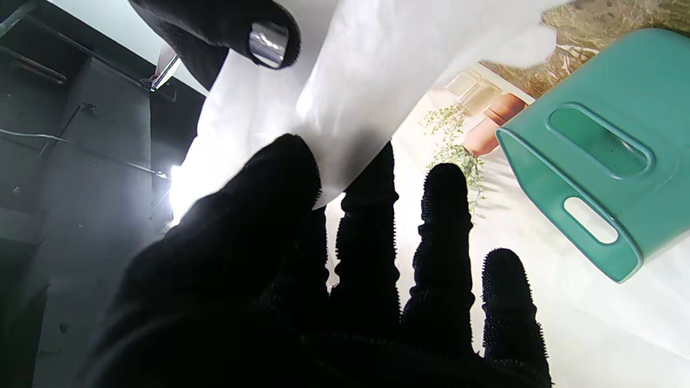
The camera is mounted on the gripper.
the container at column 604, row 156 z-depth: 9 in
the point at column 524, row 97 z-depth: 25 in
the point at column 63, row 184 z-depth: 91 in
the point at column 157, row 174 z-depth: 112 in
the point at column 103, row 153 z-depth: 104 in
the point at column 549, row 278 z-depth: 21 in
